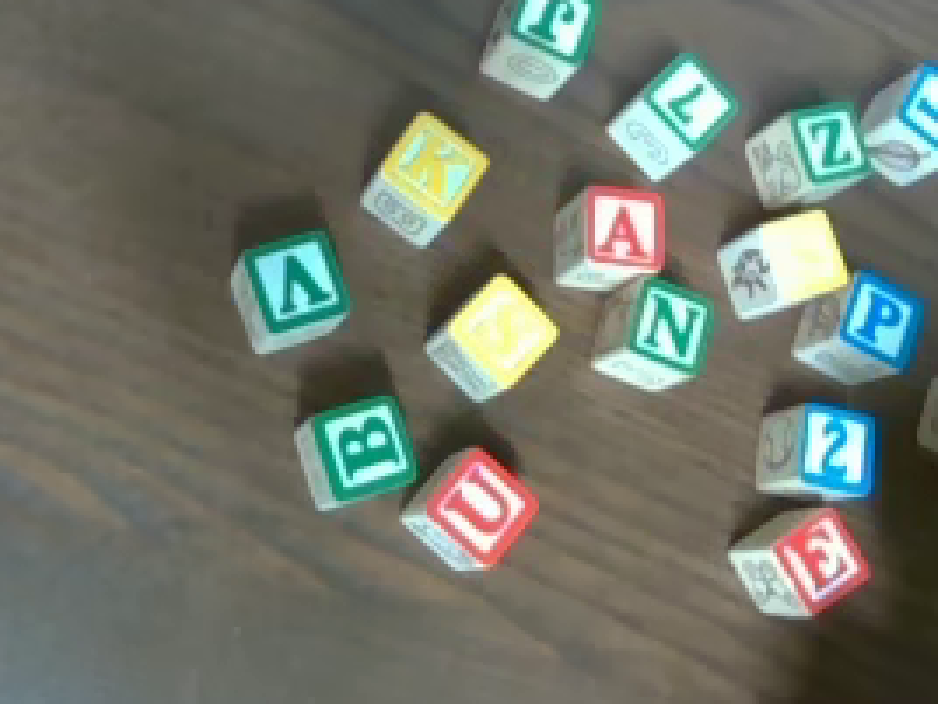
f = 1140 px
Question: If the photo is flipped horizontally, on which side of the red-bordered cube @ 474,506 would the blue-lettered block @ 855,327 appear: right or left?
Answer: left

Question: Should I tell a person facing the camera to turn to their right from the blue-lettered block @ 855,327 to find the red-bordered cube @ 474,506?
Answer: yes

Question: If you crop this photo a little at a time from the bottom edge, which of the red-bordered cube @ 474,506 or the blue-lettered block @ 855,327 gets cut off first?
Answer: the red-bordered cube

